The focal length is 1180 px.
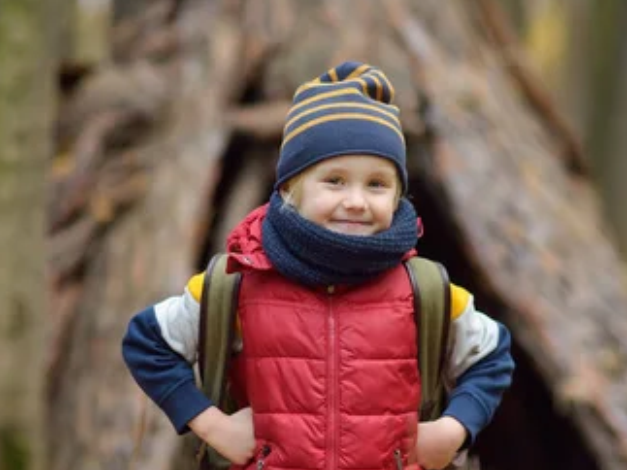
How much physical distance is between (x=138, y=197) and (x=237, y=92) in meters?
0.82

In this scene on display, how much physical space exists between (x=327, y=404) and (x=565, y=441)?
4511 millimetres

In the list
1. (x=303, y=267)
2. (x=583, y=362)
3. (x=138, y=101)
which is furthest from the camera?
(x=138, y=101)

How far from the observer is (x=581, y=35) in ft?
68.3

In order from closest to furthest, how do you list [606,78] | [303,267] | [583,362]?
[303,267]
[583,362]
[606,78]

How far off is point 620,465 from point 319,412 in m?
2.87

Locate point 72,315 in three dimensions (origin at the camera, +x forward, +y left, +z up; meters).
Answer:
(5.59, 1.14, -0.38)

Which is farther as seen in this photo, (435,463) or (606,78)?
(606,78)

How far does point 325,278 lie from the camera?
2470 mm

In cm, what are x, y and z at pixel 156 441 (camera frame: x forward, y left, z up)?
(492, 66, -86)

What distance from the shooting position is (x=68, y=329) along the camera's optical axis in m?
5.56

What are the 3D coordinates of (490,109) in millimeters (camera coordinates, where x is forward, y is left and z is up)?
(6290, -948, 672)

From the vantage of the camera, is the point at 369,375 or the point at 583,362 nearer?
the point at 369,375

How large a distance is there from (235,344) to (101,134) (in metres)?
3.74

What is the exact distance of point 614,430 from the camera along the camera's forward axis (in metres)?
4.99

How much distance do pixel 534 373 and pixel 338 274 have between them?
4029mm

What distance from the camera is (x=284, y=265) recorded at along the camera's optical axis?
8.12ft

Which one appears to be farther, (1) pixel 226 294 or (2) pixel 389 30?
(2) pixel 389 30

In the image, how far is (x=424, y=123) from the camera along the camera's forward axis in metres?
5.87

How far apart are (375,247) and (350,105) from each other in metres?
0.34

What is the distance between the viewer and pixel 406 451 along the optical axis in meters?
2.54

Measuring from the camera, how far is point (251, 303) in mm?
2542

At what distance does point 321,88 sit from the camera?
2628mm
